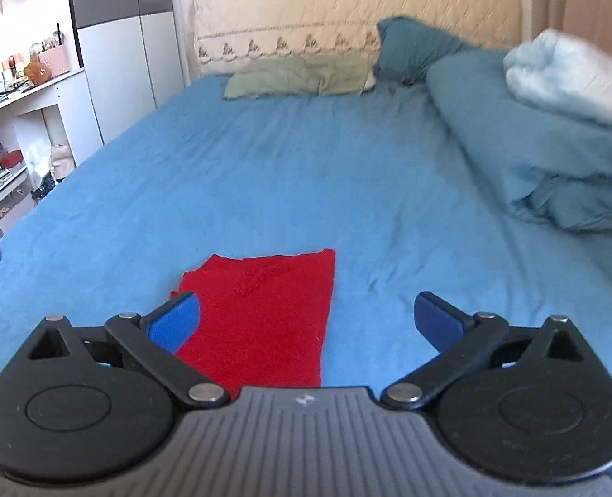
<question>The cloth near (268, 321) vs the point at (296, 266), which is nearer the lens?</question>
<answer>The cloth near (268, 321) is closest.</answer>
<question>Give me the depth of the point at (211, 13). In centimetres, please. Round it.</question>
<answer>The point at (211, 13) sits about 144 cm away.</answer>
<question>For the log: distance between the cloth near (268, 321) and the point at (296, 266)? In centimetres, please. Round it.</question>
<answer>Just about 11 cm.</answer>
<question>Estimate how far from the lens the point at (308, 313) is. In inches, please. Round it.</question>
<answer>Approximately 18 in.</answer>
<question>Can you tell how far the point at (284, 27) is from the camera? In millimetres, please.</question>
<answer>1425 mm, roughly.</answer>
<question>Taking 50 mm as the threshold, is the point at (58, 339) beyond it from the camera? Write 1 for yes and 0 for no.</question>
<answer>1</answer>
